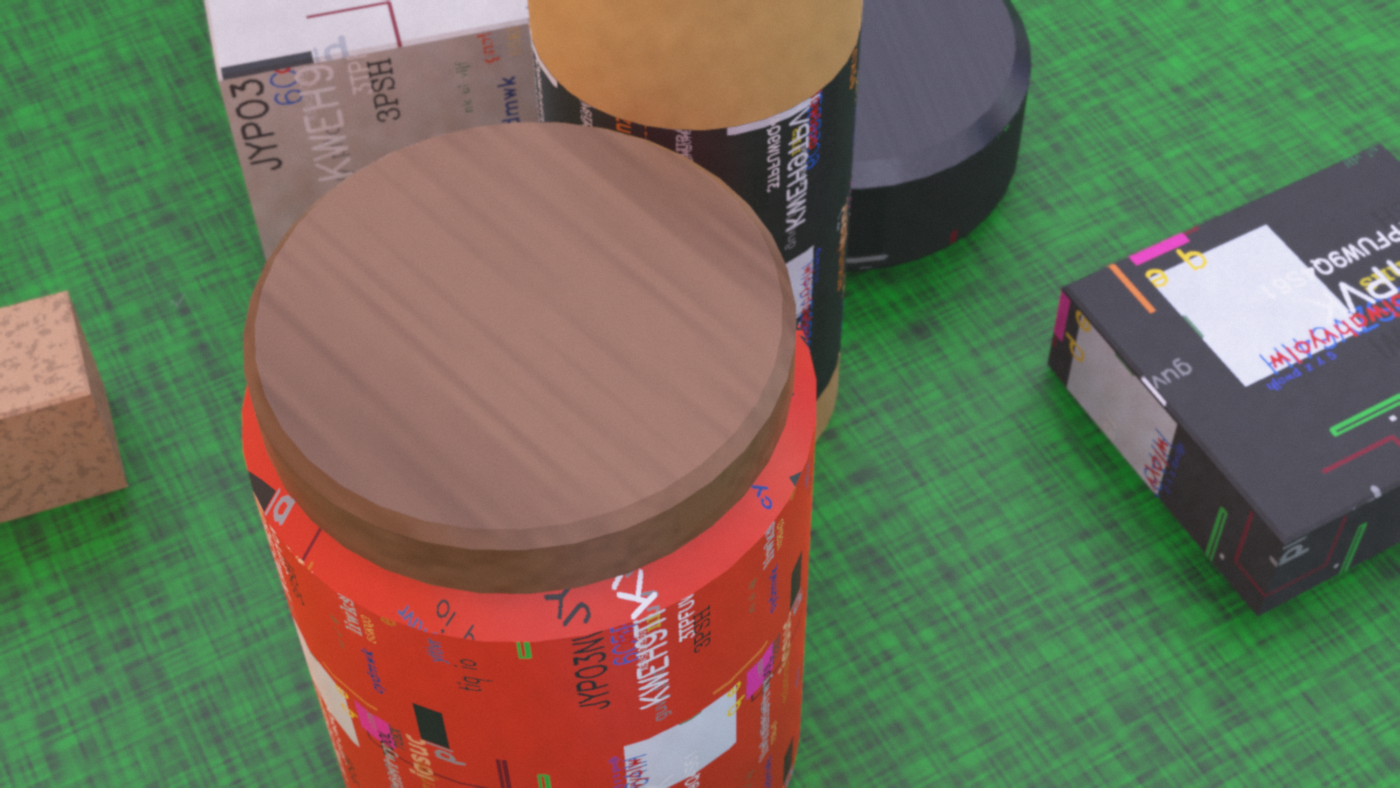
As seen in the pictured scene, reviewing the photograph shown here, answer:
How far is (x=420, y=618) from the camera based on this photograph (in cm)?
29.5

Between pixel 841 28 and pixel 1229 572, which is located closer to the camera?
pixel 841 28

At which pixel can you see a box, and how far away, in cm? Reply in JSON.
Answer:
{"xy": [1258, 376], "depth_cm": 42.0}

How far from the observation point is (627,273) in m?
0.309

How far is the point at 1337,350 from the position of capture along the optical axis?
0.424 metres

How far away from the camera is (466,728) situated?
1.037ft

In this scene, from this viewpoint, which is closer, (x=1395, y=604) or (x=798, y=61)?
(x=798, y=61)

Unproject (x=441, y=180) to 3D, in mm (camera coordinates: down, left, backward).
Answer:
(-32, 39, -320)

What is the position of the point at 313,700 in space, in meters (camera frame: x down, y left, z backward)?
(0.060, 0.075, -0.409)

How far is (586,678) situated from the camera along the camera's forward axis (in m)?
0.304

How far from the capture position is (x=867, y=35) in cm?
47.1

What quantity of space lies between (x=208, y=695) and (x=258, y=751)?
0.055 ft

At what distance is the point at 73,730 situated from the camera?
1.332 feet

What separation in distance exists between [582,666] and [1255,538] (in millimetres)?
162

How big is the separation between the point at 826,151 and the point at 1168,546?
117mm

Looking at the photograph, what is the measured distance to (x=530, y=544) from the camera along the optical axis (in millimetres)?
282

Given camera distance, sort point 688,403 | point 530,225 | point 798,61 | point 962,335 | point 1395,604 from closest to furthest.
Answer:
1. point 688,403
2. point 530,225
3. point 798,61
4. point 1395,604
5. point 962,335

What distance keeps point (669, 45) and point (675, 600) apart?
0.095m
